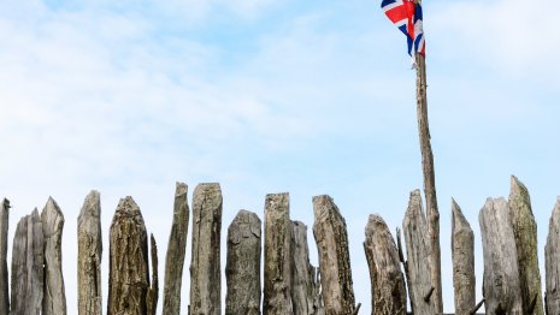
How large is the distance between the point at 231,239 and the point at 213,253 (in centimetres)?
18

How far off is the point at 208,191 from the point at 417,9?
5722mm

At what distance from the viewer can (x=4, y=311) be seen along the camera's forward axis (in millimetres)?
7326

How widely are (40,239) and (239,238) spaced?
140 cm

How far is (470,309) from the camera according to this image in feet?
24.6

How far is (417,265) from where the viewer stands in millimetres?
7538

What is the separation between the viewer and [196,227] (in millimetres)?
7367

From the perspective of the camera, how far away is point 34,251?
7.48 meters

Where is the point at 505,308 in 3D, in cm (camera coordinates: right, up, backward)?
(157, -105, -755)

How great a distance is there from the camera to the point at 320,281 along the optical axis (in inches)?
294

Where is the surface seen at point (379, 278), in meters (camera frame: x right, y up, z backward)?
(0.69, -0.83, -7.42)

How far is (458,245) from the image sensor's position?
24.8 feet

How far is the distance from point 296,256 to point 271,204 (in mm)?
401

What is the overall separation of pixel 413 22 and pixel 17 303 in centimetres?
654

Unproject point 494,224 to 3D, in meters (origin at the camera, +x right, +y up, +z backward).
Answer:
(1.53, -0.48, -7.73)

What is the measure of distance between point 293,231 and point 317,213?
8.4 inches

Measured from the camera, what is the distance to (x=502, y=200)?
7.80m

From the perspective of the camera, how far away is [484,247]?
770cm
